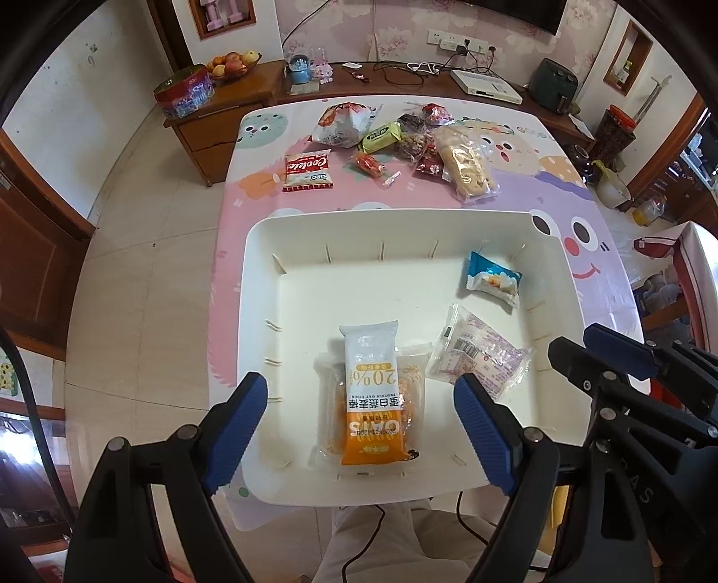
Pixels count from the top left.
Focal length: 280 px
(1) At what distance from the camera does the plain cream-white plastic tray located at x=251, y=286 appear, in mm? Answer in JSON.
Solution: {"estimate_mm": 229}
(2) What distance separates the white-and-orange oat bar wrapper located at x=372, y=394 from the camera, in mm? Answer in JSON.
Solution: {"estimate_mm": 211}
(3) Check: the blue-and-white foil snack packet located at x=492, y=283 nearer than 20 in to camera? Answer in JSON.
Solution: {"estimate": true}
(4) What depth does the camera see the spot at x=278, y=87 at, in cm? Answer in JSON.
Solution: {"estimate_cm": 84.7}
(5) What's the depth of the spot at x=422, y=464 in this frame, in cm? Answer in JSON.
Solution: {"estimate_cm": 23.4}
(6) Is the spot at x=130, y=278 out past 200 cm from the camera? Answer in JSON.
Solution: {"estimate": false}
